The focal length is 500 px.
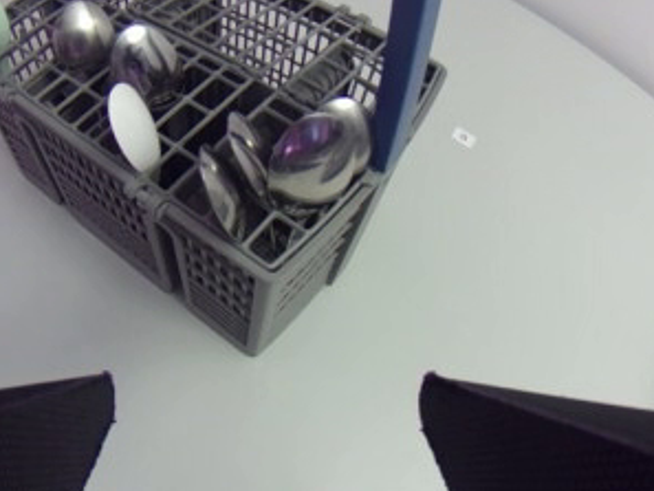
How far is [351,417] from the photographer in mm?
266

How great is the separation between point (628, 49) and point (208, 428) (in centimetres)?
58.5

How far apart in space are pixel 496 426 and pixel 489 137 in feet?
1.144

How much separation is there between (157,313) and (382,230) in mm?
151

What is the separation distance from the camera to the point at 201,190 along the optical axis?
0.612 ft

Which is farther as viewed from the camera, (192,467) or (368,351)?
(368,351)

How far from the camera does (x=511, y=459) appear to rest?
7.2 centimetres

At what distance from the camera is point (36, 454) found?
6.1 centimetres

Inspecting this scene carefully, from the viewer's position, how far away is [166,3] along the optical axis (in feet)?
0.746

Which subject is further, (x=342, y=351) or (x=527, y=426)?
(x=342, y=351)

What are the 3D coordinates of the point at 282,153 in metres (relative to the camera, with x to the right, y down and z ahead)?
(-0.015, -0.031, 0.168)

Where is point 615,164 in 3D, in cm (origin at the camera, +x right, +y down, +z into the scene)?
(27.2, -7.7, 41.0)

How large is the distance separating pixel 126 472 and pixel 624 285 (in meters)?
0.371

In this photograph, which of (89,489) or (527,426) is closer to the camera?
(527,426)

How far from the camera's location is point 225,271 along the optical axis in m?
0.200

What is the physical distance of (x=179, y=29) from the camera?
218 millimetres

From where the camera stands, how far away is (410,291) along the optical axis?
309 mm

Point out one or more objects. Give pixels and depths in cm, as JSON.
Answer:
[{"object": "basket", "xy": [205, 131], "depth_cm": 19.4}]
